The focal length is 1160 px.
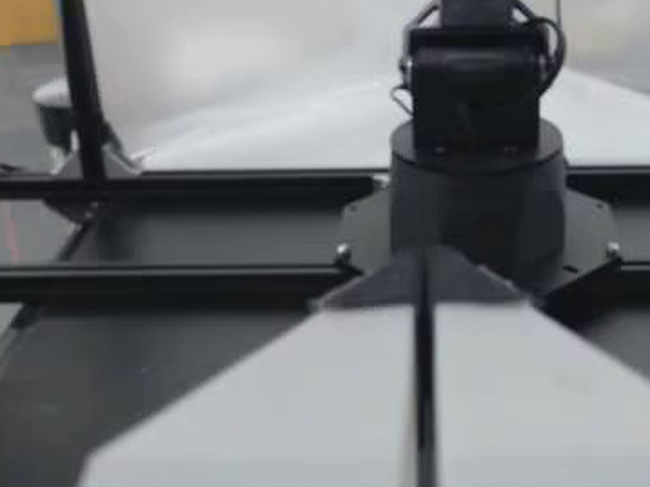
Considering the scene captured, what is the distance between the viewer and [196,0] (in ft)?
3.476

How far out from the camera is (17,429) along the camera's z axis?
69.6cm

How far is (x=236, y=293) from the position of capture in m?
0.830

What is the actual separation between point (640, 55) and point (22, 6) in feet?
8.808

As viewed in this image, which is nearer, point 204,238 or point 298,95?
point 204,238

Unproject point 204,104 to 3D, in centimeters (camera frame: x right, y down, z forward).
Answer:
(-11.2, -13.0, 110.0)

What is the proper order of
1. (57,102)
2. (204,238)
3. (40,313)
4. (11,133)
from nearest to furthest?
1. (40,313)
2. (204,238)
3. (57,102)
4. (11,133)

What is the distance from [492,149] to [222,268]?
214 mm

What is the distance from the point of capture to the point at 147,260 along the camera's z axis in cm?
89.4

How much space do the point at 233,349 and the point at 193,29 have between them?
0.408 meters

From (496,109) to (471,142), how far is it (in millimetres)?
31

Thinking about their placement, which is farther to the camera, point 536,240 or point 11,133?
point 11,133

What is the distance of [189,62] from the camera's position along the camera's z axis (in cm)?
108.0

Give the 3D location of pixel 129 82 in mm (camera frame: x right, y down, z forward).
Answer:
(-175, -145, 1066)

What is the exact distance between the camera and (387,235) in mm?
829

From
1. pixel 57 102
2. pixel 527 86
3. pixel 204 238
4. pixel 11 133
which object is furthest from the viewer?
pixel 11 133

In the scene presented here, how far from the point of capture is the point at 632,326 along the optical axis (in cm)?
75.7

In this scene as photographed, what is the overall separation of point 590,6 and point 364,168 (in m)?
0.320

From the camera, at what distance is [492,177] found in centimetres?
73.4

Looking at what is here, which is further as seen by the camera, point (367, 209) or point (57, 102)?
point (57, 102)

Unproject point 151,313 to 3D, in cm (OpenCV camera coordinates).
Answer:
(-12.0, 4.9, 81.6)

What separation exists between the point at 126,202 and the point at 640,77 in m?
0.521

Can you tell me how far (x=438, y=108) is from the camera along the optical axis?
0.735 metres
